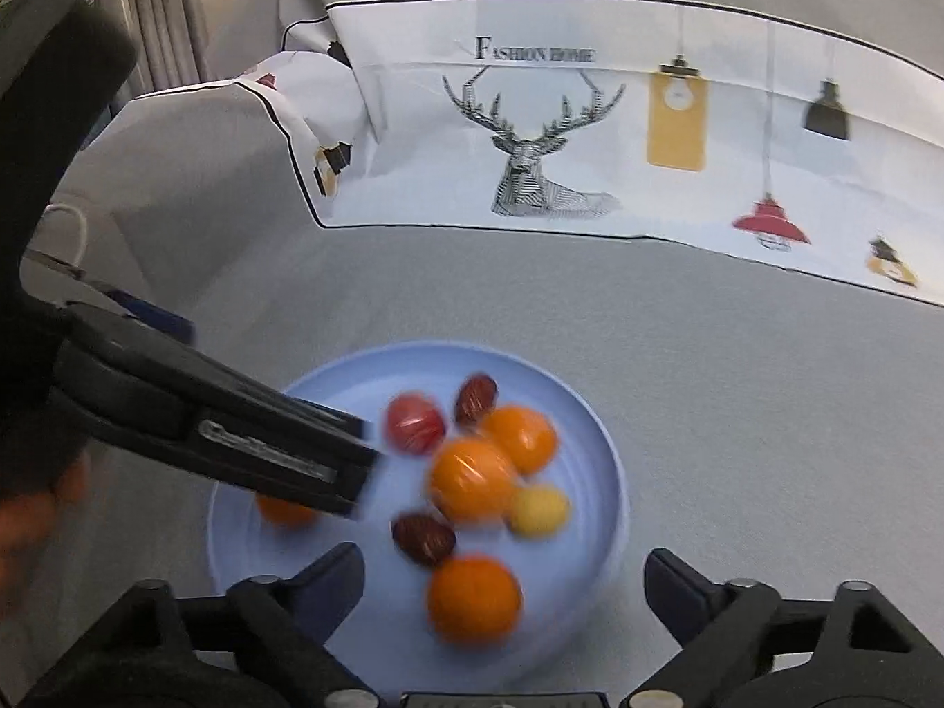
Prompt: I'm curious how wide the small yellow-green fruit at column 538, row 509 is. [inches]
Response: 1.0 in

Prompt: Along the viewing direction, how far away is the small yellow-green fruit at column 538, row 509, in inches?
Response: 8.8 in

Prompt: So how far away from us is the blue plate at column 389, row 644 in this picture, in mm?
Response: 198 mm

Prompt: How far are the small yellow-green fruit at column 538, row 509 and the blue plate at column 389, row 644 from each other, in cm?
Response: 8.6 cm

